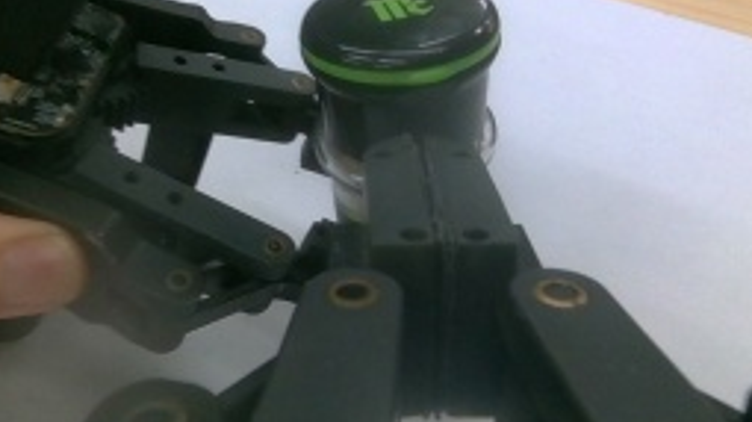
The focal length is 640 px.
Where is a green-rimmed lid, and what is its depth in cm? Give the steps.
Location: (399, 28)
Edge pixels: (302, 30), (496, 30)
Apparent span = 496 - 302 = 194 px
Actual span ≈ 3.8 cm
Distance = focal length × actual span / apparent span = 640 × 3.8 / 194 = 12.5 cm
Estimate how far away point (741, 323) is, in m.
0.19
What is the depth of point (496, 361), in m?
0.08
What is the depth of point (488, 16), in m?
0.12
